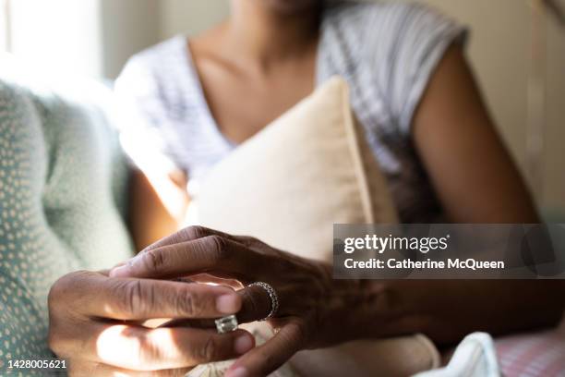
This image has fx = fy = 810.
Give your best guess for how wide the diamond ring near (x=272, y=298) is. Report lengths in metres.
0.019 m
From this vantage point, how far off is the diamond ring near (x=272, y=298)?
A) 0.446 m
B) 1.331 m
C) 0.771 m
D) 0.258 m
A
